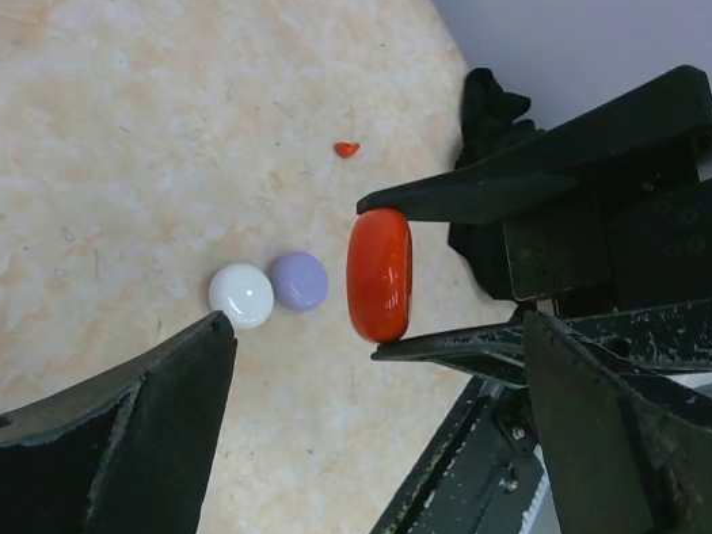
The camera's distance to the point at <99, 273> comes out to 14in.
The point at <648, 244> lies at roughly 7in from the camera.
Relative to the camera, the point at <586, 102> is deeper than the point at <94, 186> by 15in.
The depth of the point at <418, 279> is 22in.
From the lens, the point at <605, 193> is about 8in away.
The camera's distance to the point at <506, 376> comes out to 8in.
Measured in 3D, the distance from the point at <418, 279> to the point at <99, 273> is 12in.
